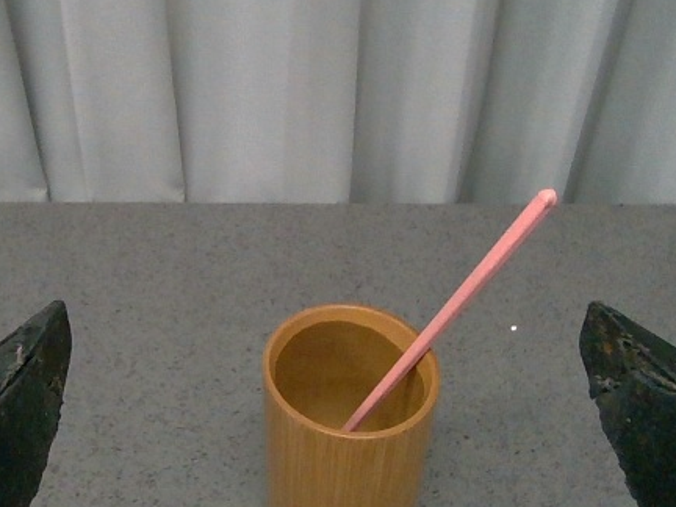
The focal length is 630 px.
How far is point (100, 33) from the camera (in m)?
0.537
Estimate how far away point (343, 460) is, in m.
0.260
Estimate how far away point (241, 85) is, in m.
0.586
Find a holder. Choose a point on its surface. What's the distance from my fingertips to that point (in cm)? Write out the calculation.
Where the fingertips would meet: pixel (310, 318), depth: about 10.0 cm
Holder: pixel (343, 484), depth: about 26.7 cm
Forward = object depth - fingertip depth = 26.7 - 10.0 = 16.7 cm
Right of the fingertips: about 2.7 cm
Down from the fingertips: about 10.9 cm
Total distance = sqrt(forward^2 + right^2 + down^2) = sqrt(16.7^2 + 2.7^2 + 10.9^2) = 20.1 cm
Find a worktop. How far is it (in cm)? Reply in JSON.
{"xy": [74, 263], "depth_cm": 55.1}
